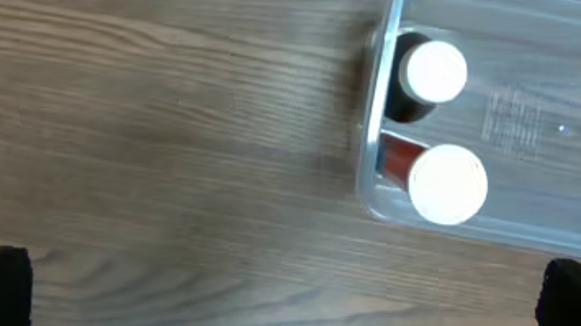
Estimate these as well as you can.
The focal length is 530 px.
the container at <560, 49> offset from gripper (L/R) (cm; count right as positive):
19.6
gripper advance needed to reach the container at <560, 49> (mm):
280
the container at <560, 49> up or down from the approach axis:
down
